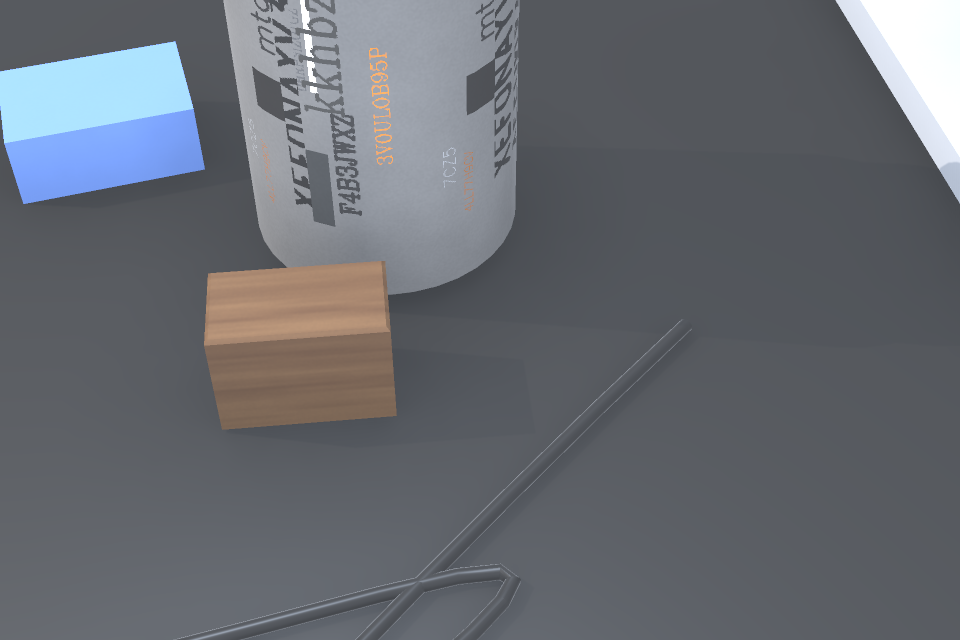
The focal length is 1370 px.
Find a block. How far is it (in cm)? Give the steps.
Position in the image: (300, 344)
Endpoints: (205, 352), (390, 338)
Size in pixels = √((390 − 205)² + (352 − 338)²) = 186 px
Physical size ≈ 4.1 cm
Depth = focal length × physical size ÷ size in pixels = 1370 × 4.1 ÷ 186 = 30.2 cm
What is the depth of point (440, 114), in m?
0.312
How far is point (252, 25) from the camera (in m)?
0.302
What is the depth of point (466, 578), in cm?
29.1
